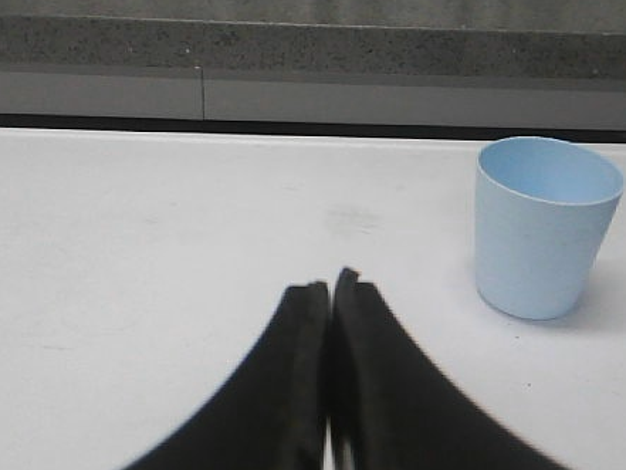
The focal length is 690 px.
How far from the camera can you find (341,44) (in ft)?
1.753

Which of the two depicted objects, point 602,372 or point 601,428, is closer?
point 601,428

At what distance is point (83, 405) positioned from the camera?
0.335 metres

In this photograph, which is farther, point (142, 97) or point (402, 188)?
point (142, 97)

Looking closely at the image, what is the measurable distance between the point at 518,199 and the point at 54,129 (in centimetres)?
40.5

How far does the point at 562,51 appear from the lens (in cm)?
53.2

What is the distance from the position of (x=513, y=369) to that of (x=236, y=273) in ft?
0.544

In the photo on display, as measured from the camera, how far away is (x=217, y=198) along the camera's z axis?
493 millimetres

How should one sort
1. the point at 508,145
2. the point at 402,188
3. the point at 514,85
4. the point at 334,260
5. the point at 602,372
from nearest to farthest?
1. the point at 602,372
2. the point at 508,145
3. the point at 334,260
4. the point at 402,188
5. the point at 514,85

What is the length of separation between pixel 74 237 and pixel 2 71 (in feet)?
0.653

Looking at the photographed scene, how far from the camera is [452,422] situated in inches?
3.03

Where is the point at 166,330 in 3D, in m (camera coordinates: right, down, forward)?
(-0.077, 0.050, 0.379)

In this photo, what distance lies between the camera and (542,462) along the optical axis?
0.226ft

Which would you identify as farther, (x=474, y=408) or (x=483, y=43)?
(x=483, y=43)

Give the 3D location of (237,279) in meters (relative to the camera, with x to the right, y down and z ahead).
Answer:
(-0.044, 0.026, 0.416)

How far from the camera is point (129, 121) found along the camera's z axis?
23.11 inches

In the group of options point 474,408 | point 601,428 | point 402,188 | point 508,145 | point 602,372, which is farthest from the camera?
point 402,188

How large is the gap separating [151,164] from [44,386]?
228 mm

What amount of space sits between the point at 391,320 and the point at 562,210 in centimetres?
25.7

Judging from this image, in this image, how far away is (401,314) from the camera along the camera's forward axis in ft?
1.287

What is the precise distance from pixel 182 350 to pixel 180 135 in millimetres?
259

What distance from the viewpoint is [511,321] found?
39.0cm

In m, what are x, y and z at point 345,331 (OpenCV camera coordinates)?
(0.005, 0.014, 0.104)
